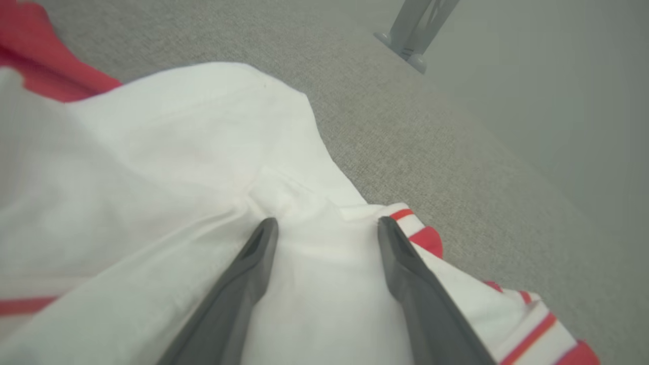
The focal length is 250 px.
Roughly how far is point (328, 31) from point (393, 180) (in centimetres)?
14.9

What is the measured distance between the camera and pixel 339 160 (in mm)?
152

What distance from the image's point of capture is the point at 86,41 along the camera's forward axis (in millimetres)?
120

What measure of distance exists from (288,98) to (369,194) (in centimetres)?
7.7

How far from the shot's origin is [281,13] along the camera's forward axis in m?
0.205

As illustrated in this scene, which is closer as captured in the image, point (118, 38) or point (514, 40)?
point (118, 38)

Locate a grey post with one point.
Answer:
(418, 30)

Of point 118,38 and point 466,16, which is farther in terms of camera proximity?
point 466,16

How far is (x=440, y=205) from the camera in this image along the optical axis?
17.2 centimetres

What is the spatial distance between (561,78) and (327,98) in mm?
369

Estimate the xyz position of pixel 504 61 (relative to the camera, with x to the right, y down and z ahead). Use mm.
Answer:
(268, -180, 359)

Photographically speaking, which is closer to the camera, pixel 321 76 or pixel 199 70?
pixel 199 70

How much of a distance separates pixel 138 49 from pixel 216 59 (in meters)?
0.040

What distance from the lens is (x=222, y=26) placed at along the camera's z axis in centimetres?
16.6

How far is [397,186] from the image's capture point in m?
0.163

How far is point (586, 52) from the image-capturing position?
11.63 inches

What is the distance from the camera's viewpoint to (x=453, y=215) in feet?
0.564

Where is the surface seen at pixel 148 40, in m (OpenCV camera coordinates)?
(-0.097, -0.079, 0.135)
